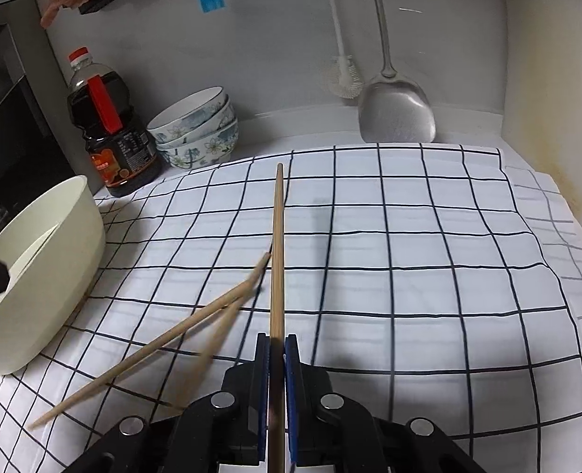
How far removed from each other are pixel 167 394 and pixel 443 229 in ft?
0.787

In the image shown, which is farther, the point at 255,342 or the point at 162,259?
the point at 162,259

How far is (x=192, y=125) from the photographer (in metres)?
0.315

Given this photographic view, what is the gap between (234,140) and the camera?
370mm

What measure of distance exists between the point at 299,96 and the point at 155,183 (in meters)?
0.240

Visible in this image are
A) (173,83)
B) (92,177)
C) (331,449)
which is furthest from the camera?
(92,177)

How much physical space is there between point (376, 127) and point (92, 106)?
0.385m

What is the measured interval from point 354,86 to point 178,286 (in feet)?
1.089

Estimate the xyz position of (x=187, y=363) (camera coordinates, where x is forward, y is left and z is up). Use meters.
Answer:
(0.167, 0.068, -0.082)

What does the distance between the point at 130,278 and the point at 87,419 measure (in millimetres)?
140

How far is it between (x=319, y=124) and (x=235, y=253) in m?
0.263

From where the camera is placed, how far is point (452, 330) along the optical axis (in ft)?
0.495

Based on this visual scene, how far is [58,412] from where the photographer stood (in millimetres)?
138

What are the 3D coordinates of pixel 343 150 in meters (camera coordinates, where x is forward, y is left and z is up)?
(0.299, -0.057, 0.093)

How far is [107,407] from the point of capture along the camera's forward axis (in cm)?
14.4

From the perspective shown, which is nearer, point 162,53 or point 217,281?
point 217,281

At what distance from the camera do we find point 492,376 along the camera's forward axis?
0.400ft

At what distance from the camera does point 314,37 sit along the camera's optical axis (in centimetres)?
32.7

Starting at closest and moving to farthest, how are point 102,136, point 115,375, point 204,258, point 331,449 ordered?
point 331,449, point 115,375, point 204,258, point 102,136

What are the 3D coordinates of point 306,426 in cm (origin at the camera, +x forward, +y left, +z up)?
(6.5, -0.5, -5.1)

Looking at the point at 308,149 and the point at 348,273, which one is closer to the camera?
the point at 348,273

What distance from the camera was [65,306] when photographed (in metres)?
0.202

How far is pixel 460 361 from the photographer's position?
0.135 m
